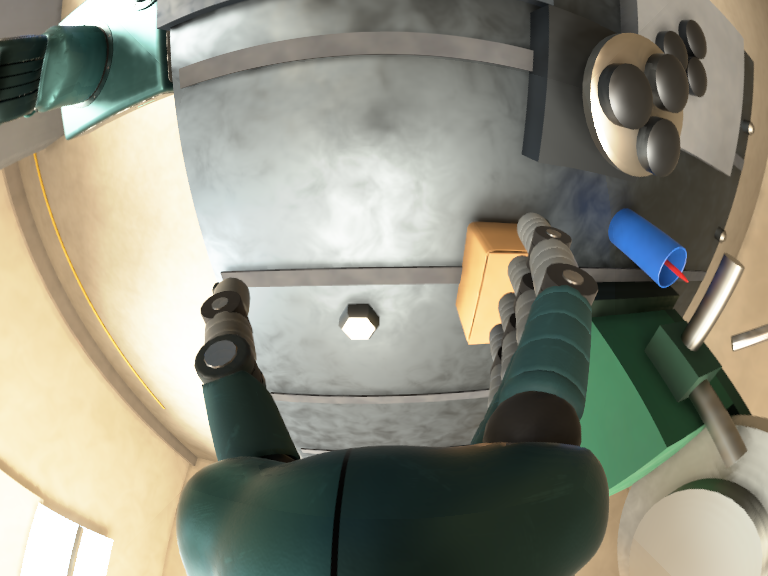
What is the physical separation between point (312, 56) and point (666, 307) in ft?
2.673

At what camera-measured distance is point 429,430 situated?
77.0 centimetres

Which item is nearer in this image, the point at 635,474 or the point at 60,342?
the point at 635,474

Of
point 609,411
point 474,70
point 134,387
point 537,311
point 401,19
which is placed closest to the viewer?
point 537,311

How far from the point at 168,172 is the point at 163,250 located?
46.8cm

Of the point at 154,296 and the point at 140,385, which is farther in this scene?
the point at 140,385

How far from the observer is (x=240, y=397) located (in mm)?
78

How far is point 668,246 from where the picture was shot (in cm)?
28.5

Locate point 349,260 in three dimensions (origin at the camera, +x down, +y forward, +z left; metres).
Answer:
(-0.042, 0.445, 0.052)

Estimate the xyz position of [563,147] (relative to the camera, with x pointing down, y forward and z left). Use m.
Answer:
(-0.177, 0.294, -0.226)

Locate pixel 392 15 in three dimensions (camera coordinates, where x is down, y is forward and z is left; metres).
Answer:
(-0.325, 0.245, -0.010)

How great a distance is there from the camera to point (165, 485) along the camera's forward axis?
2450mm

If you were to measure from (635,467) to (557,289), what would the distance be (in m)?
0.479

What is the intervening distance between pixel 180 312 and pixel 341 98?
1840 mm

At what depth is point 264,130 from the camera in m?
0.326

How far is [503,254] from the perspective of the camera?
1.096 feet

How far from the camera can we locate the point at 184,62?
25.1cm

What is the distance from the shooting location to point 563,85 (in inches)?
9.75

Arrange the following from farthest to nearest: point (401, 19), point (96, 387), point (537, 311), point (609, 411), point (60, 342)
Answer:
point (96, 387), point (60, 342), point (609, 411), point (401, 19), point (537, 311)

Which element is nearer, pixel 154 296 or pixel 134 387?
pixel 154 296

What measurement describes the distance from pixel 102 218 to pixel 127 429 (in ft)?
8.121

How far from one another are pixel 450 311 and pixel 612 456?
15.78 inches

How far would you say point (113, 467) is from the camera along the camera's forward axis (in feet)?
5.647
